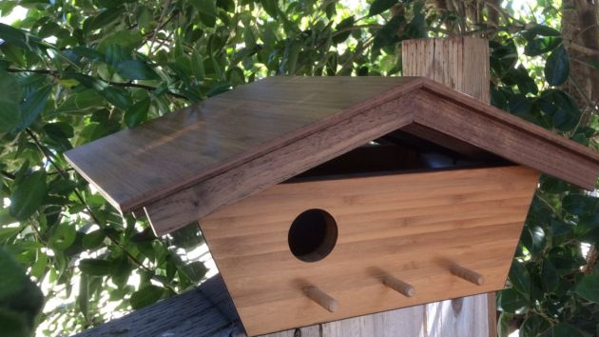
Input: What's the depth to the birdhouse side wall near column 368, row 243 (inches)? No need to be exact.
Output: approx. 37 in
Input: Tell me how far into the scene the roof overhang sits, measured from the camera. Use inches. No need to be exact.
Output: approx. 34 in
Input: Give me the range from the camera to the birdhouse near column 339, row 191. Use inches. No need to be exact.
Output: approx. 36 in
